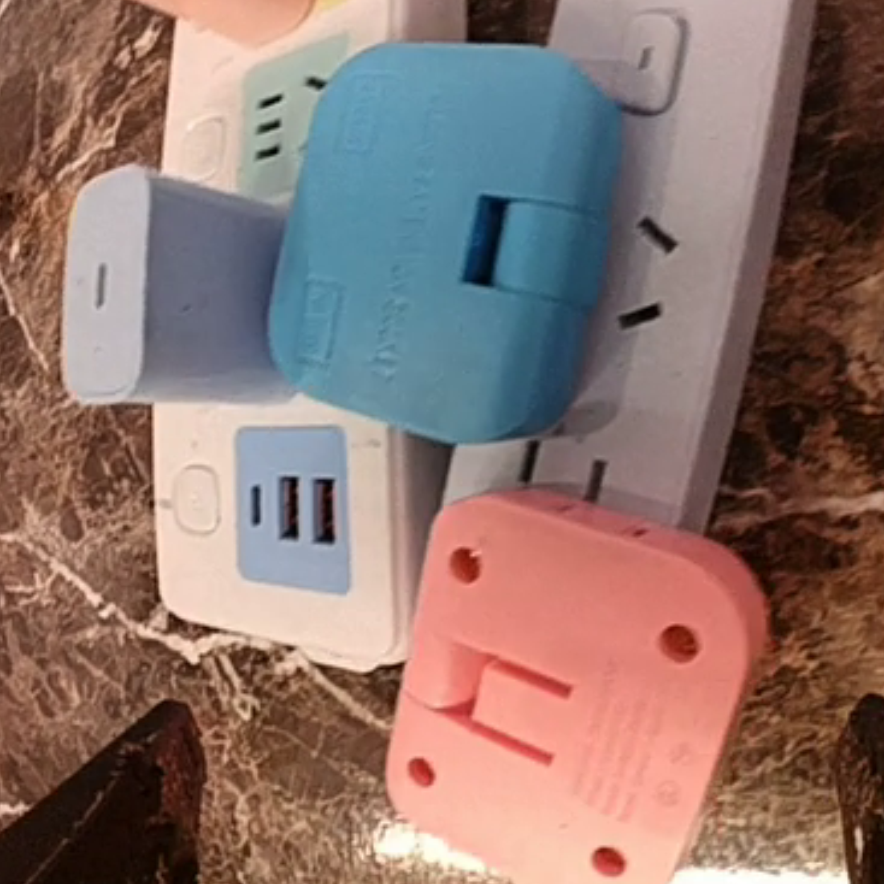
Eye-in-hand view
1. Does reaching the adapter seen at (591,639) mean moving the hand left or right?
right
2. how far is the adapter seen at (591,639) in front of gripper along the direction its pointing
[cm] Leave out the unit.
2.2
